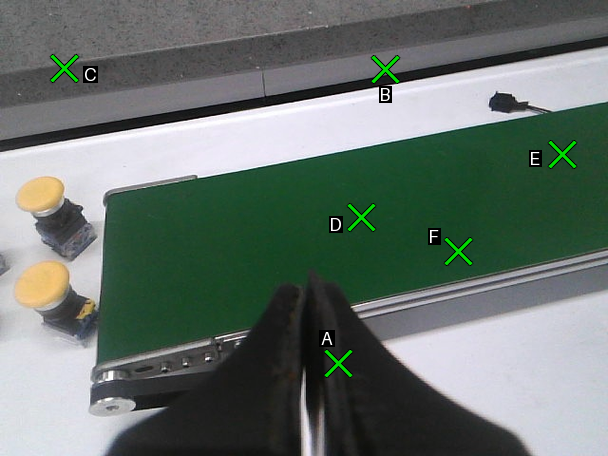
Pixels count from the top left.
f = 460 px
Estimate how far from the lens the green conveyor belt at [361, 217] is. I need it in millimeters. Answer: Roughly 370 mm.
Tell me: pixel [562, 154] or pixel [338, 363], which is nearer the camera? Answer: Pixel [338, 363] is closer to the camera.
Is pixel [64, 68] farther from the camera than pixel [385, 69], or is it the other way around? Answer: Pixel [385, 69] is further.
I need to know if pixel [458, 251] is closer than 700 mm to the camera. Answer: Yes
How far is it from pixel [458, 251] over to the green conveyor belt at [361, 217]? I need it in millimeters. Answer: Looks like 77 mm.
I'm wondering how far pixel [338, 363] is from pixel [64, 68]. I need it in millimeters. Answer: ~501 mm
